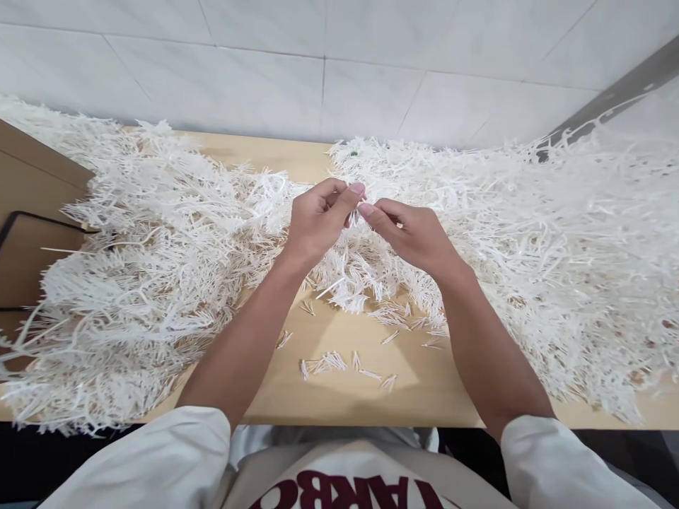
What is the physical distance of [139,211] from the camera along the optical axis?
314mm

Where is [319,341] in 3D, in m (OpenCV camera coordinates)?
(-0.029, 0.163, 0.317)

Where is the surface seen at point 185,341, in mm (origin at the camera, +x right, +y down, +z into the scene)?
(-209, 156, 298)

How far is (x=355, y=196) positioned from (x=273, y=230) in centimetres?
15.0

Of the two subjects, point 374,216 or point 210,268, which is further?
point 210,268

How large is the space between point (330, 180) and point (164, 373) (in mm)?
374

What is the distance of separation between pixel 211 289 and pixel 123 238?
0.188 meters

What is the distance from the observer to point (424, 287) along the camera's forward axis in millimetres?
344

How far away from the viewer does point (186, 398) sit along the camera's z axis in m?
0.210

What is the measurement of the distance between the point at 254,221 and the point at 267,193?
5.7 centimetres

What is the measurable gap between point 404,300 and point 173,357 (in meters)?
0.336

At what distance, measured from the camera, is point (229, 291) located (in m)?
0.320

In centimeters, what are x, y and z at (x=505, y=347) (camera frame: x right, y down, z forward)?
(17.4, 12.9, 24.0)

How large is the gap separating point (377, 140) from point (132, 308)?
1.770 ft

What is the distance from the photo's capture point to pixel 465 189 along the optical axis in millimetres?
351

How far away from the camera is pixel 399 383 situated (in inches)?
12.03

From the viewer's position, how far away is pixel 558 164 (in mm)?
303

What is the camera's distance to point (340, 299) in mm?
312

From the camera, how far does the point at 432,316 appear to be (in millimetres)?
341

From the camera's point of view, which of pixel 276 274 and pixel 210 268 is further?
pixel 210 268
